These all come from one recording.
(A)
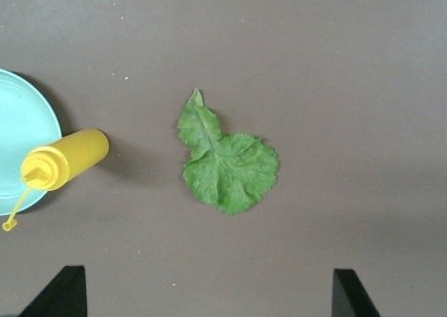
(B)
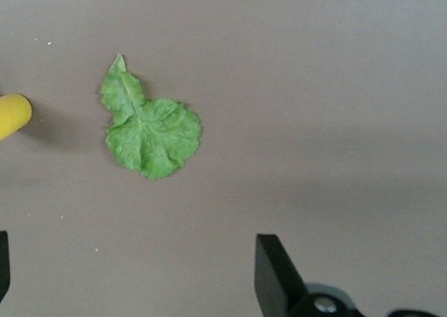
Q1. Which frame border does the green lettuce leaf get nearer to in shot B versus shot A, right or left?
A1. Left

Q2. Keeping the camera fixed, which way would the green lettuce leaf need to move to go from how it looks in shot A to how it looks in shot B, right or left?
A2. Left

